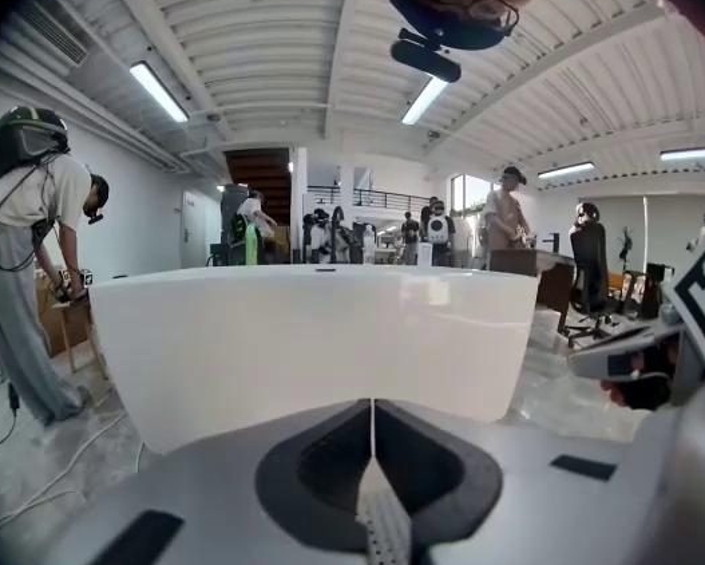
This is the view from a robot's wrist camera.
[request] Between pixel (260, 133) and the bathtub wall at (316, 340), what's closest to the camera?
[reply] bathtub wall at (316, 340)
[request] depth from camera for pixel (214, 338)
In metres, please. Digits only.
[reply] 0.398
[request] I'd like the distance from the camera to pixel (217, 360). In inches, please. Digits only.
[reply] 16.0
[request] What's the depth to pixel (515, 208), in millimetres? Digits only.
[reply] 1602
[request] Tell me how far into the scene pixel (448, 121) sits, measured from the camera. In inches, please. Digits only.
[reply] 96.5
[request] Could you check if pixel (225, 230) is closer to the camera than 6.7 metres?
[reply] Yes.
